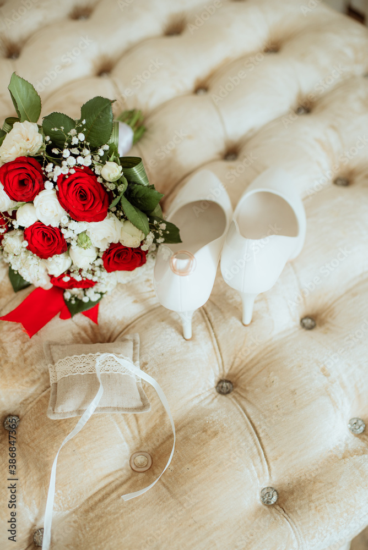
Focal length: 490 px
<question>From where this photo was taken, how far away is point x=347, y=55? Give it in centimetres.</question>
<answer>83.6 centimetres</answer>
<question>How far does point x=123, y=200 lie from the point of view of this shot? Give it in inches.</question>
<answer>21.9 inches</answer>
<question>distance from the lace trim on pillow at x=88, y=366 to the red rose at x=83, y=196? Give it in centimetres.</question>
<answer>20.1 centimetres</answer>
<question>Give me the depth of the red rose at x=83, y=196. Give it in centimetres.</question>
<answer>53.3 centimetres</answer>
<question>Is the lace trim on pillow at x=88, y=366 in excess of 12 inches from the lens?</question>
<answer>yes</answer>
